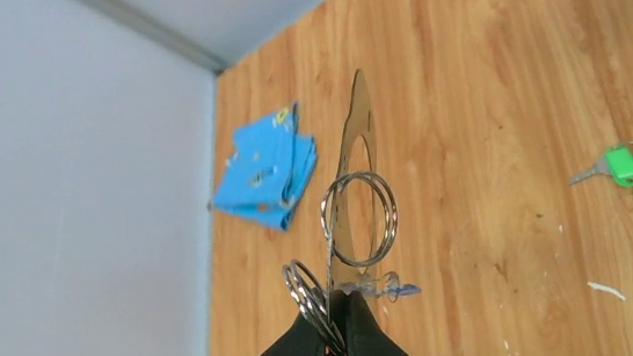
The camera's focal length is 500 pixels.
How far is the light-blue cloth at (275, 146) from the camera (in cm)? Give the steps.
Real size ≈ 18.9 cm
Opposite edges: (251, 219), (288, 107)
Size in the image = sqrt((288 - 251)^2 + (219 - 107)^2) = 118 px
Depth = focal length * real size / size in the image = 500 * 18.9 / 118 = 80.1 cm
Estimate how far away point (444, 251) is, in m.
0.565
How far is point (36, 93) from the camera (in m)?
0.735
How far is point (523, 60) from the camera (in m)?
0.554
